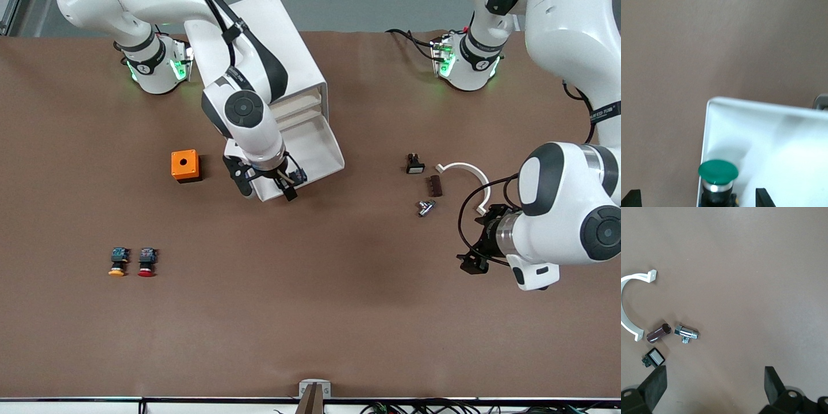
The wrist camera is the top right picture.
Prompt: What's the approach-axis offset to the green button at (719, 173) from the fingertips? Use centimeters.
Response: About 3.1 centimeters

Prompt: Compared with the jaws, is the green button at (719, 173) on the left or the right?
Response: Right

